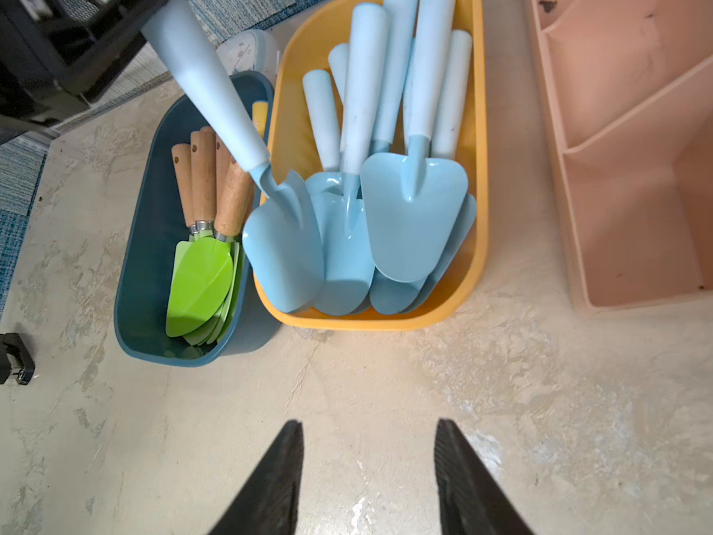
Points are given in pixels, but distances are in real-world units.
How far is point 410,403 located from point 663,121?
21.2 cm

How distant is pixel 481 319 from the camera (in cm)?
22.6

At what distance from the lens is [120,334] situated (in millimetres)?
302

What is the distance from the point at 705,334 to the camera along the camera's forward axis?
17.1 cm

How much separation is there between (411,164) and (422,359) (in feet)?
0.442

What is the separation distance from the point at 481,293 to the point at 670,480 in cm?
13.3

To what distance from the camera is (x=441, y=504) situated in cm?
9.1

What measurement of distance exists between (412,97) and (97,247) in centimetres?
51.6

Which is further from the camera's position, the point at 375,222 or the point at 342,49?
the point at 342,49

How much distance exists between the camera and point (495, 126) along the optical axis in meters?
0.250

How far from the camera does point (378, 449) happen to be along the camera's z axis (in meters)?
0.241

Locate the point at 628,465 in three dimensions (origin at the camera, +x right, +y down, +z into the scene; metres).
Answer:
(0.153, 0.103, 0.175)

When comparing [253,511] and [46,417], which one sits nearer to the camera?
[253,511]

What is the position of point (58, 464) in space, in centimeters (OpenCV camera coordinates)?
(-37.5, 23.2, 42.2)

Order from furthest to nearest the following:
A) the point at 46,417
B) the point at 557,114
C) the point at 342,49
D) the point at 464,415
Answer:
1. the point at 46,417
2. the point at 342,49
3. the point at 464,415
4. the point at 557,114

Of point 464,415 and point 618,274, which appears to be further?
point 464,415

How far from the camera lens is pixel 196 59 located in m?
0.151

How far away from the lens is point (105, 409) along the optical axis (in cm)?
40.2

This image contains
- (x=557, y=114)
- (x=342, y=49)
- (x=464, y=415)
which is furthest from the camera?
(x=342, y=49)

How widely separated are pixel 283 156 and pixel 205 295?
0.151 metres

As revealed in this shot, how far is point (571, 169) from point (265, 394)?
290 mm

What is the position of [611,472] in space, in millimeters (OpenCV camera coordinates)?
(145, 108, 178)

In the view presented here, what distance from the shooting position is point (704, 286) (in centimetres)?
16.9
